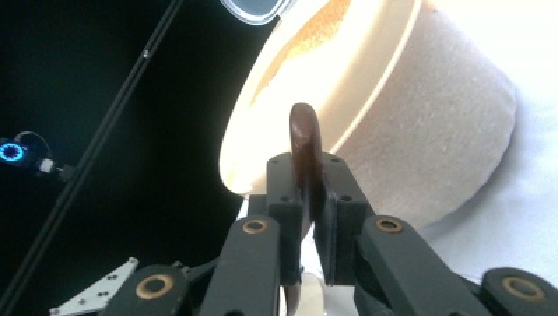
> Given the surface at (63, 253) and the surface at (446, 164), return the one farther from the camera.
The surface at (63, 253)
> Given the surface at (237, 52) and the surface at (48, 92), return the one farther from the camera.
The surface at (237, 52)
> Given the surface at (73, 253) and the surface at (392, 60), return the one farther from the camera.
The surface at (73, 253)
